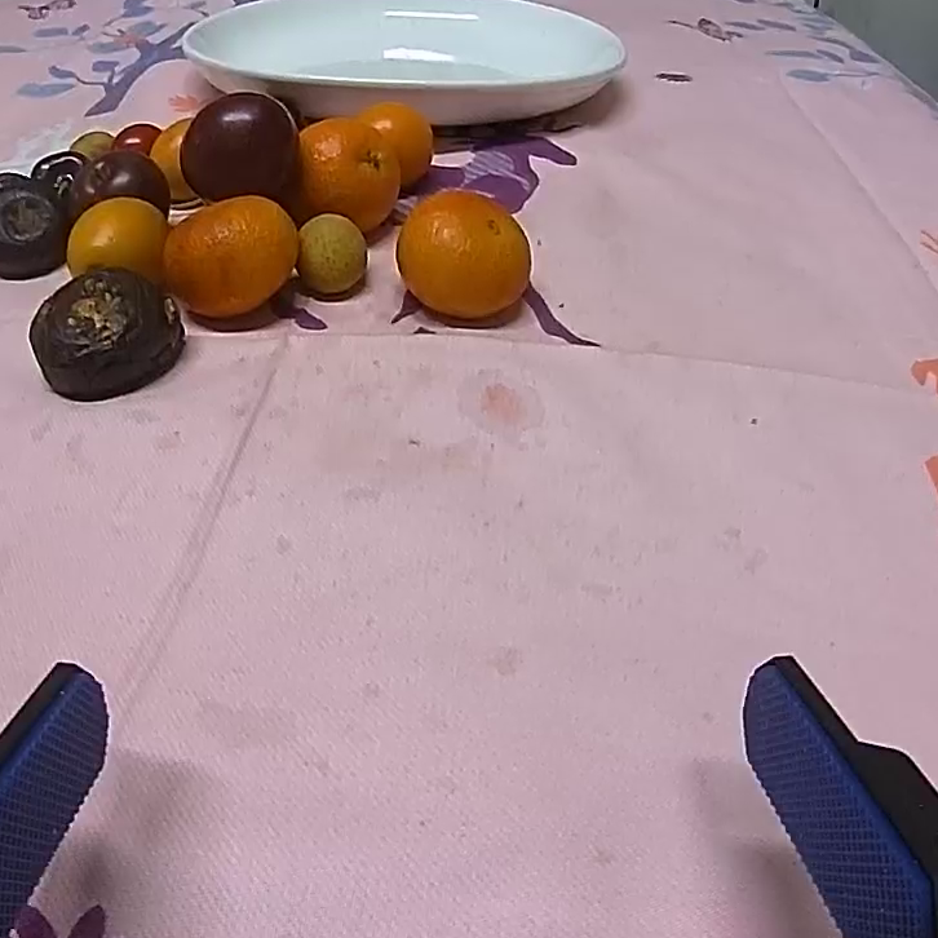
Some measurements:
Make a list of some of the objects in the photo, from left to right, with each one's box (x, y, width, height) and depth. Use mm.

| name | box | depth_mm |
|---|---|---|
| orange fruit | [67, 196, 101, 87] | 237 |
| orange fruit | [163, 195, 135, 124] | 228 |
| orange fruit | [296, 119, 106, 114] | 266 |
| orange fruit | [355, 101, 79, 89] | 303 |
| orange fruit | [395, 190, 137, 130] | 236 |

